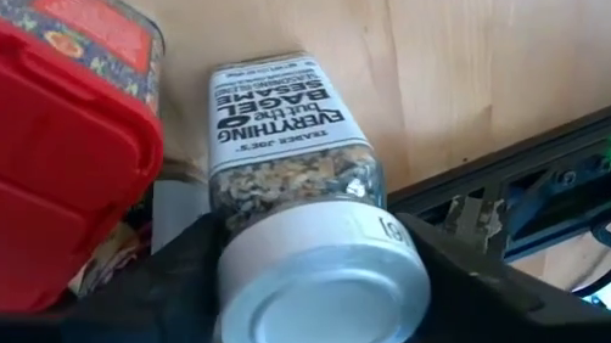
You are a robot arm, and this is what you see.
- more distant of the white-capped jar at [298, 208] / pixel [485, 146]: Pixel [485, 146].
- deeper of pixel [450, 180] and pixel [326, 229]: Pixel [450, 180].
- which farther pixel [530, 147] vs the red-lidded packet at [18, 153]: Pixel [530, 147].
- closer one (pixel [471, 80], pixel [101, 40]): Pixel [101, 40].
